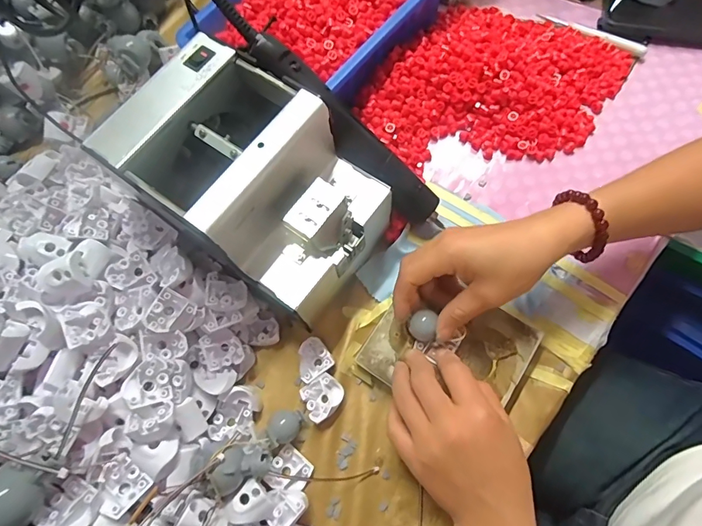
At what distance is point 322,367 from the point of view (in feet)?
1.19

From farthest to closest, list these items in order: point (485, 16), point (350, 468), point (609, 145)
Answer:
point (485, 16)
point (609, 145)
point (350, 468)

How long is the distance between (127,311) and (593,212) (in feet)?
1.15

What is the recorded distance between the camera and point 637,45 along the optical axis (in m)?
0.46

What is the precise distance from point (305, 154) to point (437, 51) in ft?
0.71

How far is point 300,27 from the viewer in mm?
432

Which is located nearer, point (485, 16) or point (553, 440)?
point (553, 440)

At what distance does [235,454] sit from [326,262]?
0.507 feet

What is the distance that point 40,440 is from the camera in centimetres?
29.0

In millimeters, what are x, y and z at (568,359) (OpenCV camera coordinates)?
(181, 81, 358)

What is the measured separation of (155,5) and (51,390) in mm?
484

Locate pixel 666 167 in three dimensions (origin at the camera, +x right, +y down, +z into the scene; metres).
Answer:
(0.216, -0.065, 0.295)

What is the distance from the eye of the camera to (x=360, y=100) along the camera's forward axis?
44.4 cm

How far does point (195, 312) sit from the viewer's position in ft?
1.11

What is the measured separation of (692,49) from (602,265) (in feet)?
0.92

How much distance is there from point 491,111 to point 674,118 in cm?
18.5

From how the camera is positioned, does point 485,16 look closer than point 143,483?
No

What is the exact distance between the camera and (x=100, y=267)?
339 millimetres

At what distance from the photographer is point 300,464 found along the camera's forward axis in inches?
13.51

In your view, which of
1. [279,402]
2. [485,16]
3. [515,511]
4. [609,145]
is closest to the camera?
[515,511]

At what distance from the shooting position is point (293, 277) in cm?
32.2

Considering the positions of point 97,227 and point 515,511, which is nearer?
point 515,511

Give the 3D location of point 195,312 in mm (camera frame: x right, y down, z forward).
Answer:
(-122, 39, 338)
